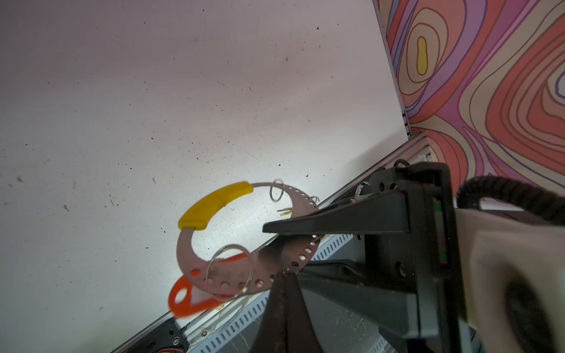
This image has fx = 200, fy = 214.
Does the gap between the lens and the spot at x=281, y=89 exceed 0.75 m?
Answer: No
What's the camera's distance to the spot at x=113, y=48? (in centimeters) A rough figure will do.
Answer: 32 cm
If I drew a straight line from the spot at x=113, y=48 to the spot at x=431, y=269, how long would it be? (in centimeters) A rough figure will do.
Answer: 48 cm
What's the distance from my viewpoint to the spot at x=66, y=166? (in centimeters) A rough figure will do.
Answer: 31 cm
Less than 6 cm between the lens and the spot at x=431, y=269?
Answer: No
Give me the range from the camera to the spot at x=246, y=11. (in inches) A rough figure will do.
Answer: 16 in
